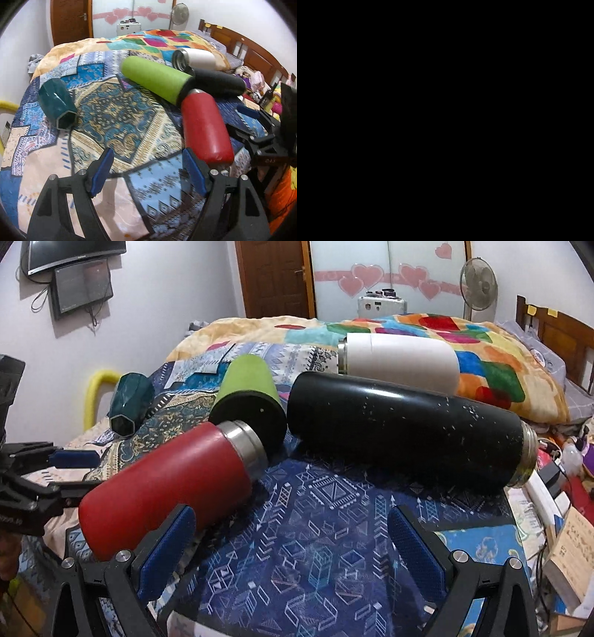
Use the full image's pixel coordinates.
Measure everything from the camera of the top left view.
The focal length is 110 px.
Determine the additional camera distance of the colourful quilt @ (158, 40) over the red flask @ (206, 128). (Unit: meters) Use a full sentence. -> Along the optical axis, the colourful quilt @ (158, 40) is offset behind the red flask @ (206, 128) by 0.564 metres.
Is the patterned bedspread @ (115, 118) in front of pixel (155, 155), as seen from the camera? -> no
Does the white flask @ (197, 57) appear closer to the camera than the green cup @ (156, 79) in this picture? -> no
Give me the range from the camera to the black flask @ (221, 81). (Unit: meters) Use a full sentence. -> In camera coordinates, the black flask @ (221, 81) has a depth of 0.215 metres.
